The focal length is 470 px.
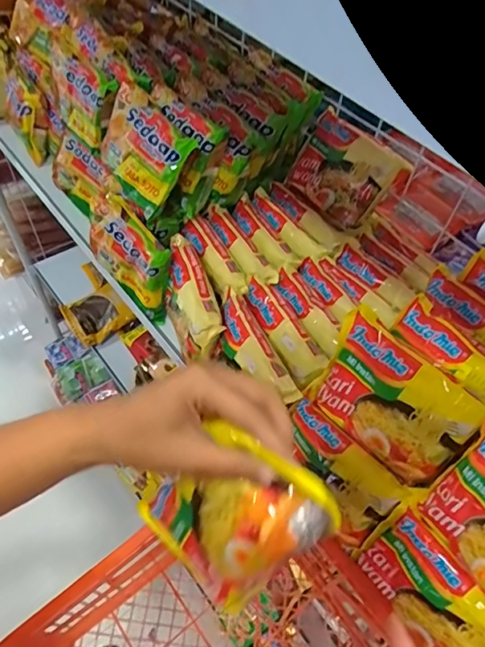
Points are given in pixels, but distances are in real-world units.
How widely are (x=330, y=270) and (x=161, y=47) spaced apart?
1.223ft

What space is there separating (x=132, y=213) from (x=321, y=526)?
41.6cm

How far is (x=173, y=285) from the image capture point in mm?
524

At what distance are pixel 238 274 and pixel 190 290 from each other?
0.055m

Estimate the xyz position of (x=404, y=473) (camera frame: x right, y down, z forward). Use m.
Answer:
(0.134, 0.124, 0.389)

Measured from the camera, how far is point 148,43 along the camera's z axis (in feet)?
2.016

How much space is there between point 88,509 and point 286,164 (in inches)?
43.05

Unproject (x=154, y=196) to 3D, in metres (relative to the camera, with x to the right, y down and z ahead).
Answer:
(-0.098, -0.143, 0.526)

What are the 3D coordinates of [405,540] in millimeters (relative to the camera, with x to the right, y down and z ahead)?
(130, 173, 374)

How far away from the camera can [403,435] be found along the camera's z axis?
38.4 centimetres

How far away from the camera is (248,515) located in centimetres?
27.4

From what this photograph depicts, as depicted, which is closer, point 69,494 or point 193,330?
point 193,330

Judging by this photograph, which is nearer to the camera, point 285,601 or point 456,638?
point 456,638

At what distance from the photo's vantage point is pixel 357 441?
1.352 feet

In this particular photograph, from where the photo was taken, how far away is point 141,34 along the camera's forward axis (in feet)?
2.040

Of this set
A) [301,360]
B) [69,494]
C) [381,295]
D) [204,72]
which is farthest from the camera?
[69,494]

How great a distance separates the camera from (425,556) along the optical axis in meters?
0.364

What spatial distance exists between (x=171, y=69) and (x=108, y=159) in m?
0.135

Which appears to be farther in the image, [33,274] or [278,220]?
[33,274]

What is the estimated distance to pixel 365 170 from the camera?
530 millimetres

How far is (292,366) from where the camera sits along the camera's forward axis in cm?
47.2

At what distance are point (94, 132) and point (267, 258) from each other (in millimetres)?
277

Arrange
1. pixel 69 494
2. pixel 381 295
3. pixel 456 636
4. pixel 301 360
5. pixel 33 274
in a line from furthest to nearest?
pixel 69 494 → pixel 33 274 → pixel 381 295 → pixel 301 360 → pixel 456 636
